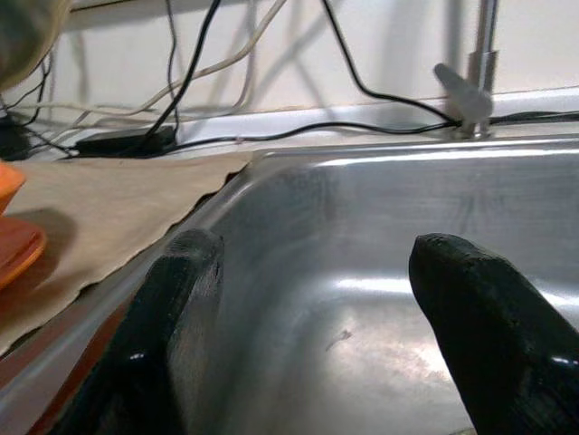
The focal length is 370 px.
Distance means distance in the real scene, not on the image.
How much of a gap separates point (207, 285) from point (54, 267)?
206 mm

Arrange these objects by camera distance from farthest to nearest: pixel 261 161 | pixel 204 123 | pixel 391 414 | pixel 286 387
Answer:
pixel 204 123, pixel 261 161, pixel 286 387, pixel 391 414

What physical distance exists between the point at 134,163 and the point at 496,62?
43.1 cm

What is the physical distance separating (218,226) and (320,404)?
0.610 feet

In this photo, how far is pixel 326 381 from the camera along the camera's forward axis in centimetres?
34.8

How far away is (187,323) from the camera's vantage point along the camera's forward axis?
2.64 inches

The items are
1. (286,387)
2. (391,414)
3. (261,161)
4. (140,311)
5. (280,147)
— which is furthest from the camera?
(280,147)

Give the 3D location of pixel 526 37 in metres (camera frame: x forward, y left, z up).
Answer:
(0.405, -0.264, 0.196)

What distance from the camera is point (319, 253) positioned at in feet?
1.417

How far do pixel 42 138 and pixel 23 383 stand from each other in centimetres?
56.9

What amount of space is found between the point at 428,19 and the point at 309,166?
0.223 meters

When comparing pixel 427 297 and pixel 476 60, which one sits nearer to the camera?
pixel 427 297

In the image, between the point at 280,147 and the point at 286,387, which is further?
the point at 280,147

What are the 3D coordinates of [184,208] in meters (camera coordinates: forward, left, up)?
(0.302, 0.089, 0.004)

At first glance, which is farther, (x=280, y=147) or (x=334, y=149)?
(x=280, y=147)

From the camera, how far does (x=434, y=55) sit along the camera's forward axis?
0.437 m

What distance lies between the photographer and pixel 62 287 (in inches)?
8.33

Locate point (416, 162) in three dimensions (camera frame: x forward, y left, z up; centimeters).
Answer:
(39.2, -13.6, 5.5)

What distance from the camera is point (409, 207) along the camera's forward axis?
411 mm

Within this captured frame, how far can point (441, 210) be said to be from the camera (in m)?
0.405

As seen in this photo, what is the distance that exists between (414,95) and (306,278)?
0.269m

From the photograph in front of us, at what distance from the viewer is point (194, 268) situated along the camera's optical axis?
0.075 m

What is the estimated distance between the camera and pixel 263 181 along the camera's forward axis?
1.244 feet
